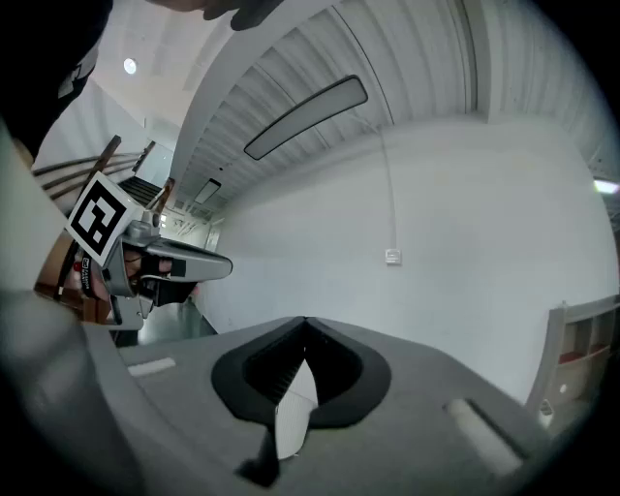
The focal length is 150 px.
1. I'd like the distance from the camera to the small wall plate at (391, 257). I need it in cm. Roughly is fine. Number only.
78
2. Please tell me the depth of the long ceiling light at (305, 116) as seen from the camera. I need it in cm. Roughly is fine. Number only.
85
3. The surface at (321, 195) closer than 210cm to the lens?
yes
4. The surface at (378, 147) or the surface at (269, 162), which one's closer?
surface at (378, 147)
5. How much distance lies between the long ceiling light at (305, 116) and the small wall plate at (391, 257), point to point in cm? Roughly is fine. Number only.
111
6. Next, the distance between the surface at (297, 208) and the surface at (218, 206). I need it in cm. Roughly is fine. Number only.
272
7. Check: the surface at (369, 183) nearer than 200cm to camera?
yes
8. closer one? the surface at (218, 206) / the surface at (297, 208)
surface at (297, 208)
